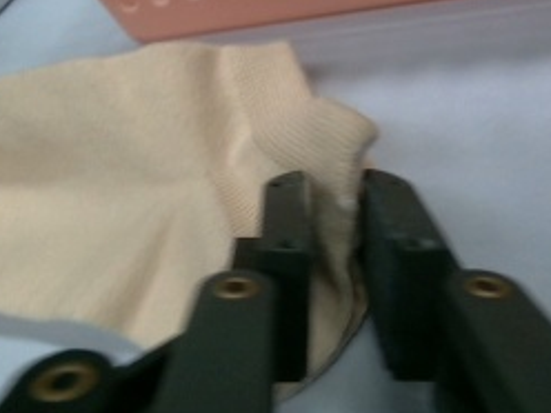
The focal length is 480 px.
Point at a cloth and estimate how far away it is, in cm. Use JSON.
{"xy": [61, 198], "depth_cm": 14.8}
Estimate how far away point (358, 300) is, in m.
0.089
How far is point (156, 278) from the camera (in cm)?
11.0
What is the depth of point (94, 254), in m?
0.124
